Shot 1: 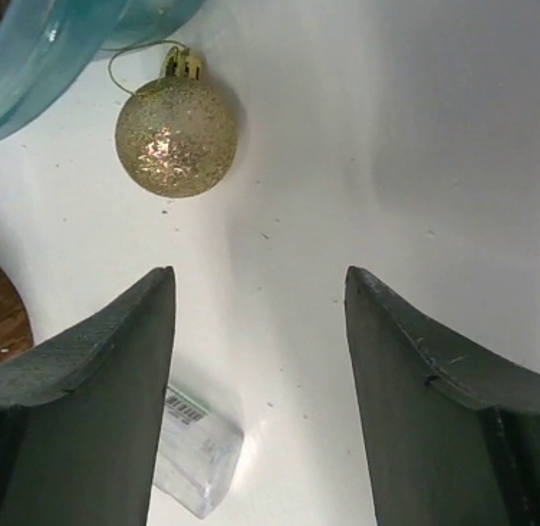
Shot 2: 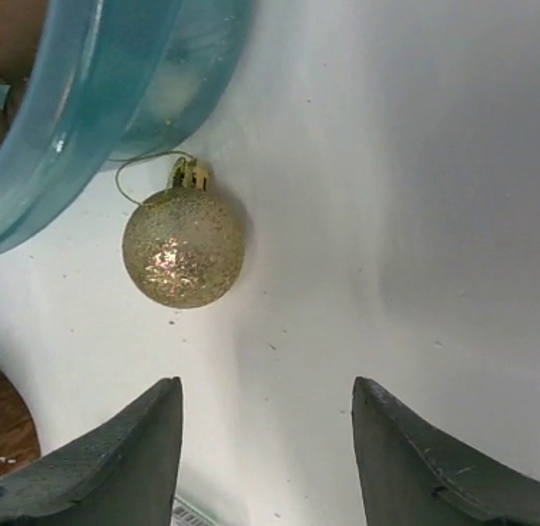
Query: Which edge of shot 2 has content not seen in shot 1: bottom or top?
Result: top
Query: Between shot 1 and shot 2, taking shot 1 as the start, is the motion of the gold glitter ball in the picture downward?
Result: yes
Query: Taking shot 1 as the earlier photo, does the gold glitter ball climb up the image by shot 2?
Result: no
